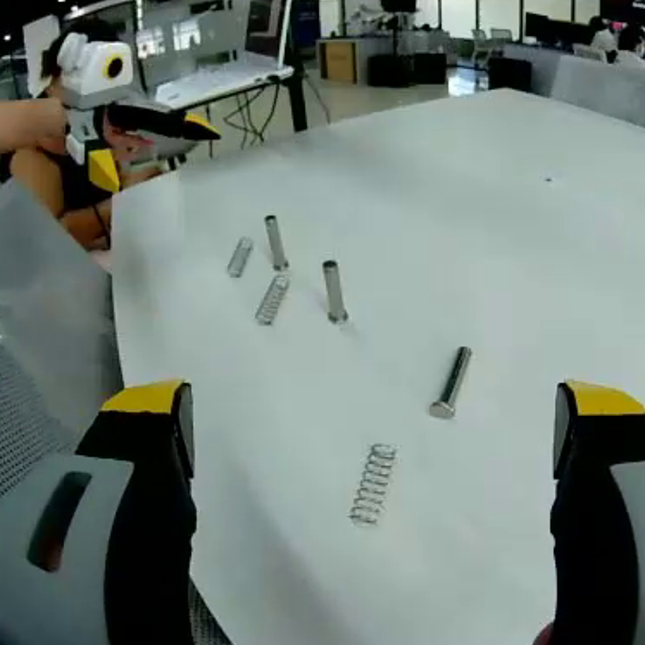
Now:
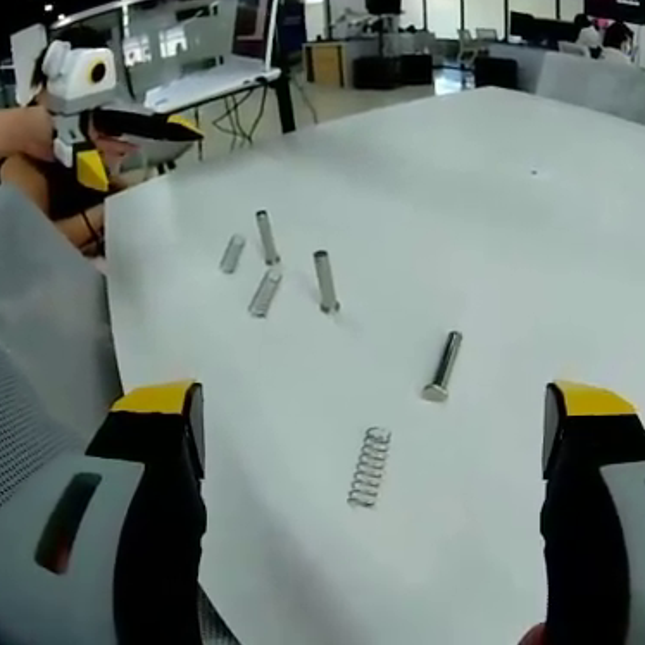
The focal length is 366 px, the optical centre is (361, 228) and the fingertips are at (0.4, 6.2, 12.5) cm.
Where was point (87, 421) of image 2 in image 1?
[88, 422]
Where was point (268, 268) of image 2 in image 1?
[276, 273]
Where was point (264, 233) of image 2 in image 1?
[273, 238]
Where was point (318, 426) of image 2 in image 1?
[322, 440]
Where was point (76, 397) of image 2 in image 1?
[79, 395]
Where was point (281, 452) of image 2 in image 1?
[285, 464]
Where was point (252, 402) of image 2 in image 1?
[257, 412]
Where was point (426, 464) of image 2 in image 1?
[431, 482]
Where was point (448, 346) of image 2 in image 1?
[457, 362]
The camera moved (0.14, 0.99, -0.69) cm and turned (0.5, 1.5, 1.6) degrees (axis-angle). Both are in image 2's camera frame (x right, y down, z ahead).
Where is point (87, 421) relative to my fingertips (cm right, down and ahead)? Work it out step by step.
Same point in image 1: (88, 422)
Lens distortion: too large to triangulate
Depth ~ 19.3 cm
Right of the camera ~ -21.3 cm
Down from the camera ~ 15.0 cm
Offset = (right, down, depth) - fingertips = (-21.3, 15.0, 19.3) - (0.4, 6.2, 12.5) = (-21.7, 8.8, 6.8) cm
If I closed now, would that point be between the fingertips? no
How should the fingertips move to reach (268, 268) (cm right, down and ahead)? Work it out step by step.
Same point in image 1: (276, 273)
Lens distortion: small
Without the rotation = (276, 273) rotated by (-0.5, -1.5, -1.6) degrees = (267, 279)
Disparity in y = 279 - 268 = 11 px
Pixels from centre = 279 - 228 = 51 px
Depth = (focal length * move down - pixels from centre * move ahead) / disparity = (366 * 0.99 - 51 * (-0.69)) / 11 = (362.34 - (-35.19)) / 11 = 397.53 / 11 = 36.1 cm
Right of the camera ~ -9.4 cm
Down from the camera ~ 4.0 cm
Offset = (right, down, depth) - fingertips = (-9.4, 4.0, 36.1) - (0.4, 6.2, 12.5) = (-9.8, -2.2, 23.6) cm
If I closed now, would that point be between the fingertips? no
